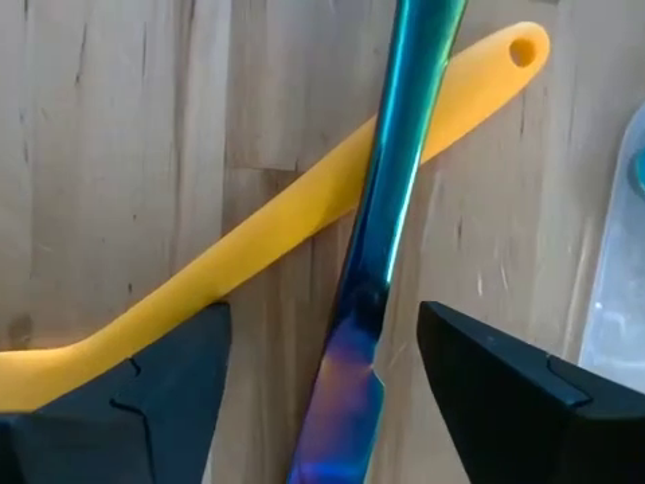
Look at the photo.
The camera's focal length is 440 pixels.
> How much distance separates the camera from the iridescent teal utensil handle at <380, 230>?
94 mm
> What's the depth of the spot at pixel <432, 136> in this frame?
97 mm
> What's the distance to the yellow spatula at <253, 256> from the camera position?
91 mm
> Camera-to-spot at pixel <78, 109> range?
86 mm
